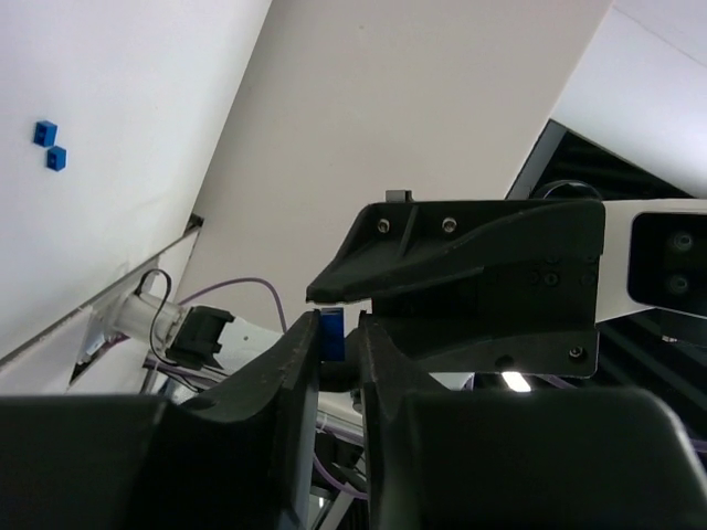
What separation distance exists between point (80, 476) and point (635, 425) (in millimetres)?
42

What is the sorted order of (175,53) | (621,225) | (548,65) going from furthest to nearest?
1. (548,65)
2. (175,53)
3. (621,225)

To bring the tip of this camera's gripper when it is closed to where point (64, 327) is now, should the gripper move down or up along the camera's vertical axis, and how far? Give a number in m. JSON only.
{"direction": "down", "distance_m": 0.048}

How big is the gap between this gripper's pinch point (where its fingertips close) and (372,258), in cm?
2.7

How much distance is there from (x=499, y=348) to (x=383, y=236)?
6.8cm

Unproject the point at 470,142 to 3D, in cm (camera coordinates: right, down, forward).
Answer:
(22.3, -24.4, 85.9)

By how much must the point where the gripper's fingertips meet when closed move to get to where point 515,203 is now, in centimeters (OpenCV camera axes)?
(7.4, -4.5, 3.5)

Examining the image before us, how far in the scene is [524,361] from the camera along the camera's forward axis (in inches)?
7.12

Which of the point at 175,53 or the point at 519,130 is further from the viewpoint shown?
the point at 519,130

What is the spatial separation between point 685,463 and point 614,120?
147.4cm

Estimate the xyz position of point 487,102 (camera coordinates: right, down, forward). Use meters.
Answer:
(0.252, -0.317, 0.837)

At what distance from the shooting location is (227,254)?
0.912 metres

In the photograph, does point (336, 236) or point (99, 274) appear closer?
point (99, 274)

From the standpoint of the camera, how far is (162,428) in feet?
0.108

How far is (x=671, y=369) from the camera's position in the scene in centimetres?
272.6

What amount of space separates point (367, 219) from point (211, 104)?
1.794 ft

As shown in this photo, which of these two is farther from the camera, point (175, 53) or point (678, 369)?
point (678, 369)

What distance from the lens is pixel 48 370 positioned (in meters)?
0.464

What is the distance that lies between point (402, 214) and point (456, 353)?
0.215 feet

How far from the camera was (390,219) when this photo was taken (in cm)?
19.6

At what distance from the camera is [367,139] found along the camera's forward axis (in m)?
0.854

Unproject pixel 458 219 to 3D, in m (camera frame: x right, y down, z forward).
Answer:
(0.045, -0.020, 0.191)

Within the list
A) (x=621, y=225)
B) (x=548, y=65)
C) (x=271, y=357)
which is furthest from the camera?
(x=548, y=65)

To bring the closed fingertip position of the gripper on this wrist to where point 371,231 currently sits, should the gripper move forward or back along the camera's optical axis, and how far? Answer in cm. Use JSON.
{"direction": "forward", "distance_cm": 4.2}

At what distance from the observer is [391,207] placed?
0.645 feet

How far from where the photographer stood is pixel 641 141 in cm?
131.9

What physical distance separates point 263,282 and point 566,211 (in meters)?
0.808
